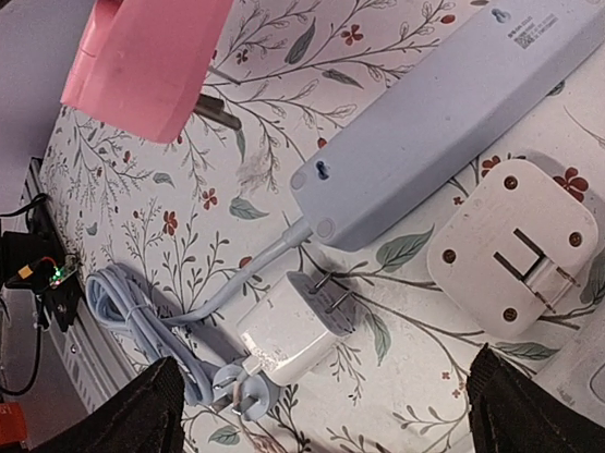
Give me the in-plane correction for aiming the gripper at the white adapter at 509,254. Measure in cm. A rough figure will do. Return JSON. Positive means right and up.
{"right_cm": 7, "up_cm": 1}
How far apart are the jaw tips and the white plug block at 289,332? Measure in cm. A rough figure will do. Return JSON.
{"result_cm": 7}
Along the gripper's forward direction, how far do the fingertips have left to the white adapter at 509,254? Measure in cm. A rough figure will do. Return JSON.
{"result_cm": 5}
